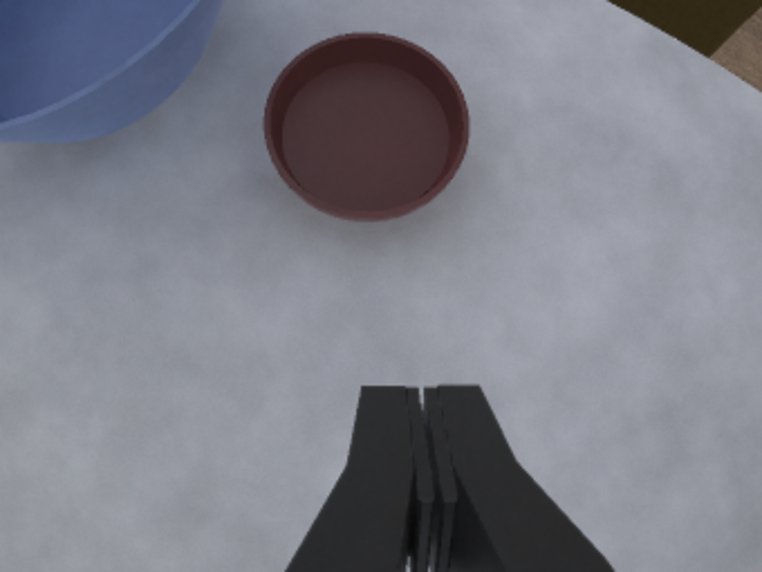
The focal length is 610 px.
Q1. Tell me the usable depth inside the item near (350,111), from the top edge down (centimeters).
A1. 1.8 centimetres

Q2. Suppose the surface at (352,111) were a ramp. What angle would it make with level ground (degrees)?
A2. 0 degrees

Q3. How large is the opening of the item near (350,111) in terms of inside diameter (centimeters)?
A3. 9.2 centimetres

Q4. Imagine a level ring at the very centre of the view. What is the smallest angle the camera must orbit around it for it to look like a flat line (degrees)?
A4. 80 degrees

